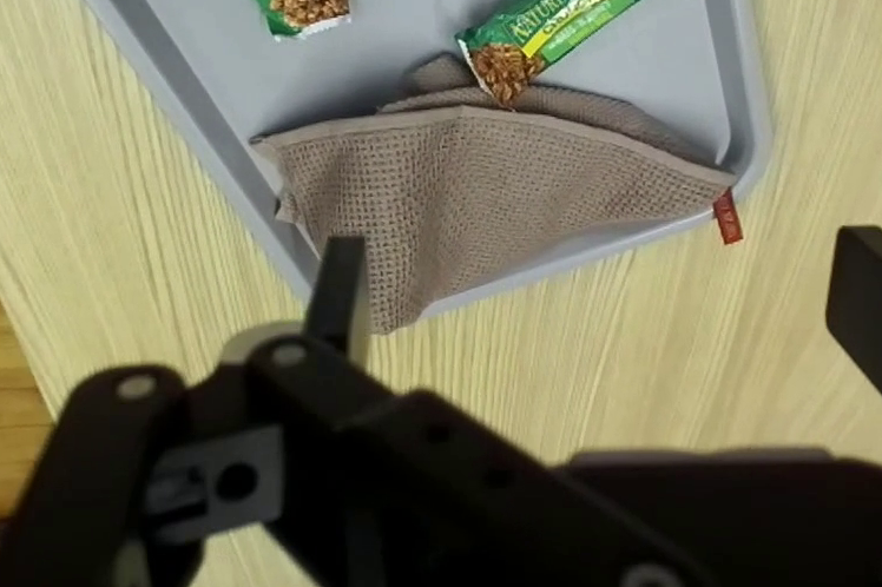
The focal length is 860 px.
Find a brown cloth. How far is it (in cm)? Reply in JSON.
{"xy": [459, 179], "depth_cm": 48.1}
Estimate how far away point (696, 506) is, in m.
0.087
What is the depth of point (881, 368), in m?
0.143
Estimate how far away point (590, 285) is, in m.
0.592
